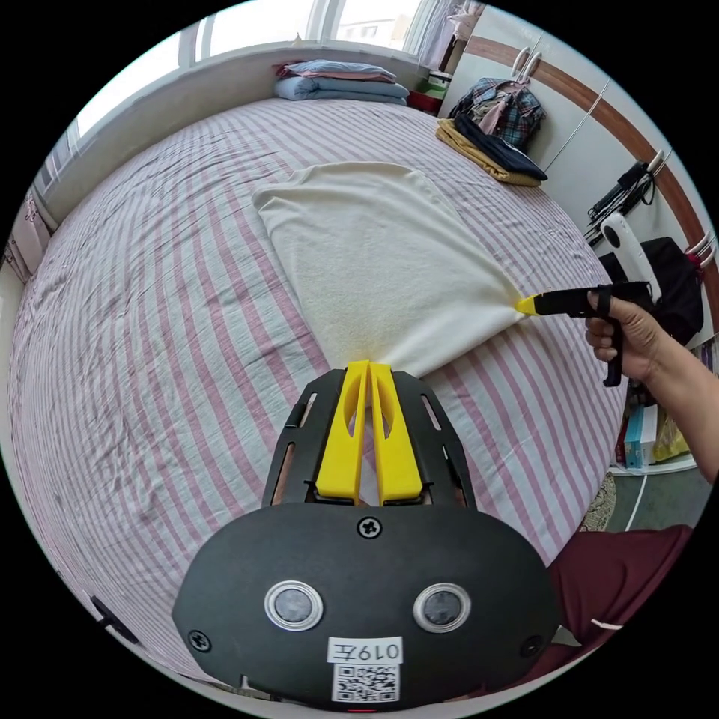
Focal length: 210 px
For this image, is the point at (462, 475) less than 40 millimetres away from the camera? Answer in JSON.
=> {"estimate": false}
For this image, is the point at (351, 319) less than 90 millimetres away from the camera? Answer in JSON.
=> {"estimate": false}
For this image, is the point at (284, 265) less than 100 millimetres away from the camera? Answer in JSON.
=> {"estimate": false}
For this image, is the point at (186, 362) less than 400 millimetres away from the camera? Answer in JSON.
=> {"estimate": true}
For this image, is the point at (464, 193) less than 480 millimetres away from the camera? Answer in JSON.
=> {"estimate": true}
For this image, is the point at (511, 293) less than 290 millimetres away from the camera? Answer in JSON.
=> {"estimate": true}
